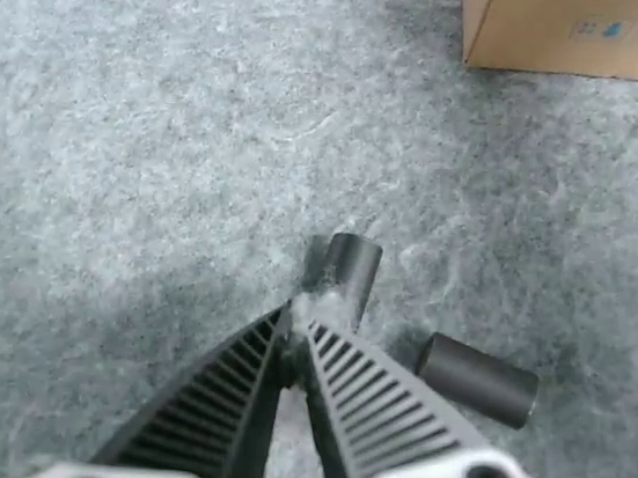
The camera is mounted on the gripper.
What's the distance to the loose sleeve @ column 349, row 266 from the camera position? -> approximately 6.5 inches
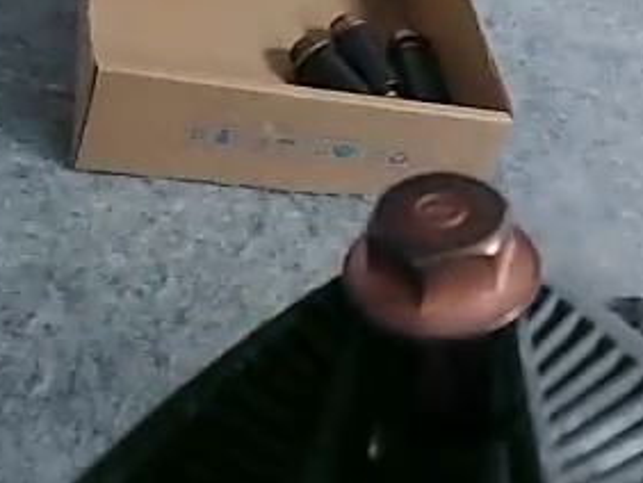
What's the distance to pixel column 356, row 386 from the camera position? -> approximately 4.4 inches
